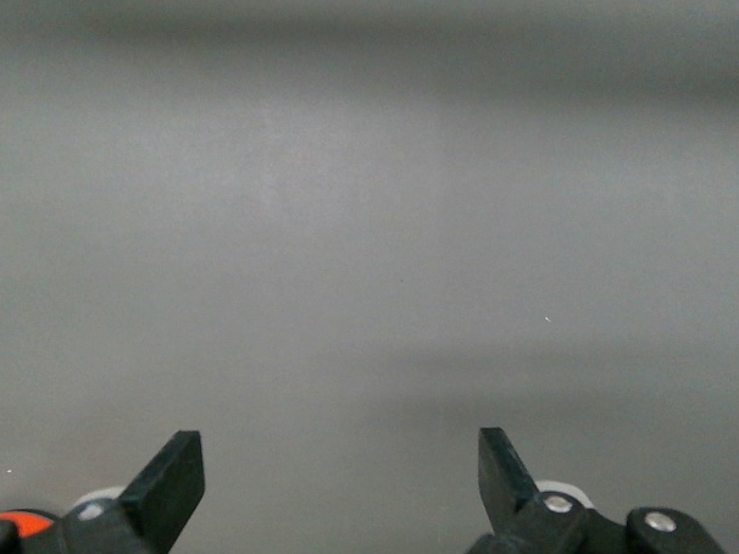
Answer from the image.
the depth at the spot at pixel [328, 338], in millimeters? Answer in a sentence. Its depth is about 596 mm.
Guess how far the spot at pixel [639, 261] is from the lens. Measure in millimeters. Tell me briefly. 588 mm.
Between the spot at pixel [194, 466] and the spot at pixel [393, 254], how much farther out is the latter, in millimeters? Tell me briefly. 440 mm behind.
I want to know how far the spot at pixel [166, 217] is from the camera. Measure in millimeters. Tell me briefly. Roughly 583 mm.
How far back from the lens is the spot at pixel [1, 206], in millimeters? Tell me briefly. Somewhere near 582 mm.
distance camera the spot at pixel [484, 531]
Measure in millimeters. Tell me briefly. 619 mm from the camera.
